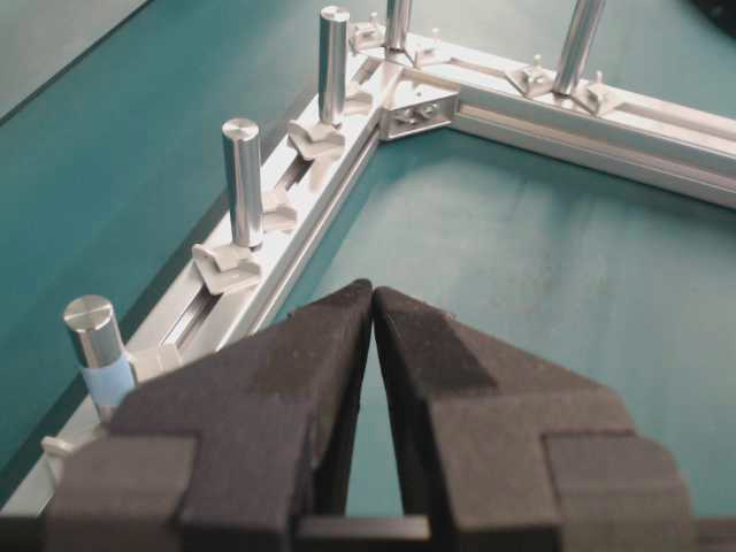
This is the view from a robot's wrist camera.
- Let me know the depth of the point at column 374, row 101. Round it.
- 35 cm
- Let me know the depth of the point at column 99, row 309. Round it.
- 18 cm
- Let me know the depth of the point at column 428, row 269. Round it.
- 31 cm
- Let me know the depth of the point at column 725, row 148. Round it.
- 34 cm
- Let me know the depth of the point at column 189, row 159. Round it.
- 35 cm
